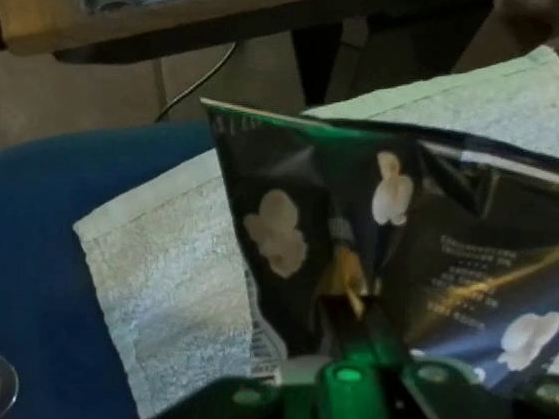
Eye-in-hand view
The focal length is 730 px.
Q1. Quick one: depth of point (x=333, y=240)? Reply in plain English.
A1. Point (x=333, y=240) appears at a camera distance of 16.5 cm.

Q2. Camera-to-point (x=149, y=402) range? Reply in plain English.
A2. By my estimate, point (x=149, y=402) is 30.3 cm from the camera.

Q3. What's the range from the camera to point (x=444, y=70)? Reply in plain English.
A3. Point (x=444, y=70) appears at a camera distance of 62.2 cm.

Q4. how about point (x=317, y=341), is it farther than 40 cm from the camera
Return a boolean.
A4. false

Q5. depth from camera for point (x=232, y=30)
Reply in plain English.
A5. The photo places point (x=232, y=30) at a depth of 50.3 cm.

Q6. In this picture, how far from the camera is point (x=210, y=218)? Reply in plain English.
A6. The distance from the camera to point (x=210, y=218) comes out to 32.0 cm.

